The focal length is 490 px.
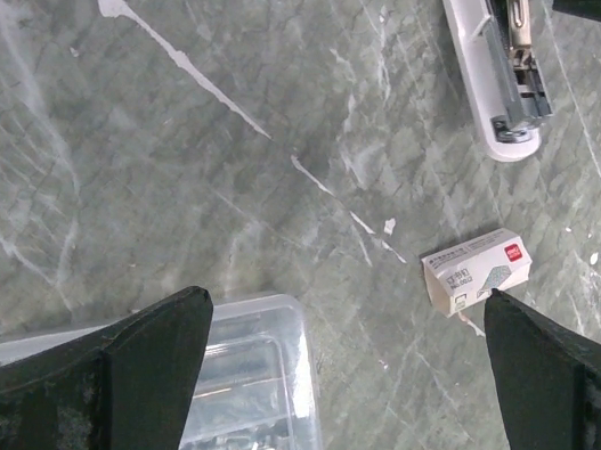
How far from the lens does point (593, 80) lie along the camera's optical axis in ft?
0.914

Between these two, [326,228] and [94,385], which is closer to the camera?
[94,385]

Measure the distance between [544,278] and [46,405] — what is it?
0.275 metres

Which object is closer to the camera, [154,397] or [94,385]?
[94,385]

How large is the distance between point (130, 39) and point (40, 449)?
189 mm

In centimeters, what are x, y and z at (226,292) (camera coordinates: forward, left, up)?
(24.2, 3.4, -3.2)

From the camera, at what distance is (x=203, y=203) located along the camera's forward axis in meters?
0.236

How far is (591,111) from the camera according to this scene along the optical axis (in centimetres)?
28.0

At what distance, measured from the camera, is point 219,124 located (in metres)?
0.235

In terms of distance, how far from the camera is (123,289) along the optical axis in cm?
23.2

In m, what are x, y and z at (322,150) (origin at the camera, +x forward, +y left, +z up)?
(0.246, -0.012, 0.037)

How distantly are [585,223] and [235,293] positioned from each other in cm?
21.4

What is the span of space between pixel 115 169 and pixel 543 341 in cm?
19.2

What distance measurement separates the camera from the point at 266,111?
9.42 inches

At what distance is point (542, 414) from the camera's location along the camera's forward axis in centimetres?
9.4

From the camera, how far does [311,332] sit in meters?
0.252

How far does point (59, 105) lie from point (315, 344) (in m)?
0.158

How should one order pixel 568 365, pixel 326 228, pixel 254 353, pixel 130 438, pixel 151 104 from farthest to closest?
pixel 326 228, pixel 151 104, pixel 254 353, pixel 130 438, pixel 568 365

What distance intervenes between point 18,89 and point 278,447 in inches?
7.18

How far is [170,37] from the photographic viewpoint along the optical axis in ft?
0.749

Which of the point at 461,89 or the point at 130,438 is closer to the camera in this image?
the point at 130,438

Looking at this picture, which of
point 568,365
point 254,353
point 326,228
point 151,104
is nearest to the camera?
point 568,365

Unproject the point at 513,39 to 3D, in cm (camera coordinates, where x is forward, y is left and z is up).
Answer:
(21.3, -9.6, 8.4)
